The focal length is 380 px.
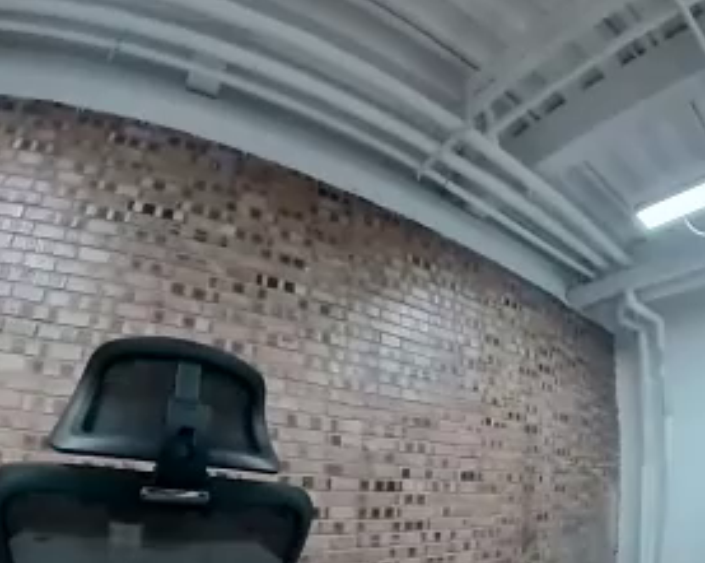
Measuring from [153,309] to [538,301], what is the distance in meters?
2.28

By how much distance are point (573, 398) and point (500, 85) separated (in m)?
2.00

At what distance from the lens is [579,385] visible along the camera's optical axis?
2.45 meters

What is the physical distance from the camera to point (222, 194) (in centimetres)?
160.0

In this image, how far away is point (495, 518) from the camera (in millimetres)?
1652

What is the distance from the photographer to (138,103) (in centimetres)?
156.2

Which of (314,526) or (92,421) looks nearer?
(92,421)

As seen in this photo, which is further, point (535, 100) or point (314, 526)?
point (535, 100)

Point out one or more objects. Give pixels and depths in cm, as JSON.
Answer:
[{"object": "chair", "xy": [148, 515], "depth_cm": 41.2}]

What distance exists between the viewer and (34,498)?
342 mm

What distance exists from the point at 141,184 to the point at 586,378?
2967 millimetres

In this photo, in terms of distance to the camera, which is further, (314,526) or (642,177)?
(642,177)

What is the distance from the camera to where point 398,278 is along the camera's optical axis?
6.224ft

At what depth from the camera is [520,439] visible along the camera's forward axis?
1.95m

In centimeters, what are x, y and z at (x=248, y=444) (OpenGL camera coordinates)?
(-16.6, -24.5, -54.6)

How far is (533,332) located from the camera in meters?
2.34

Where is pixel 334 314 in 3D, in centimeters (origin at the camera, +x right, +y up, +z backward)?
(-7.5, -13.6, -163.9)

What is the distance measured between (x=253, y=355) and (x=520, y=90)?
72.39 inches
